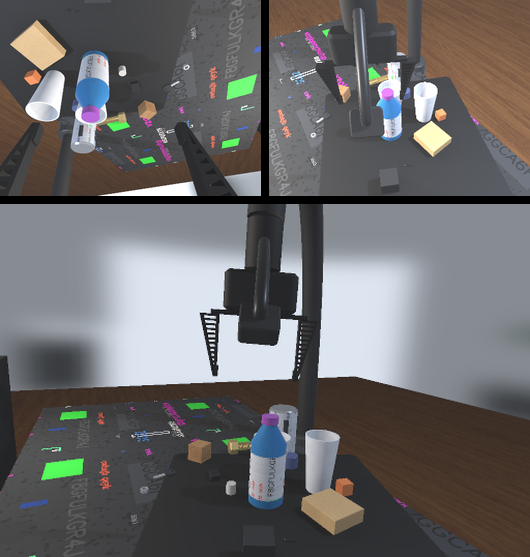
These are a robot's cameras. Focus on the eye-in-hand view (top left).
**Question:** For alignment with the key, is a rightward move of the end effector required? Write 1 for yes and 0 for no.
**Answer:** 1

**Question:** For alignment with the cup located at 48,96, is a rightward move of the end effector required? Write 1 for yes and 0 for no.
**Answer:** 0

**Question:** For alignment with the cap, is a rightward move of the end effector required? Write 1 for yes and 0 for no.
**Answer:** 1

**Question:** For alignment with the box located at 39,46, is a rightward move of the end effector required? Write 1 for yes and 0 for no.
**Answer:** 0

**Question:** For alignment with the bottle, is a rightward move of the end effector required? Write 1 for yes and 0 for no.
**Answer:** 0

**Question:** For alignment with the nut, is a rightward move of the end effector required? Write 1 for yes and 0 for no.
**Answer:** 1

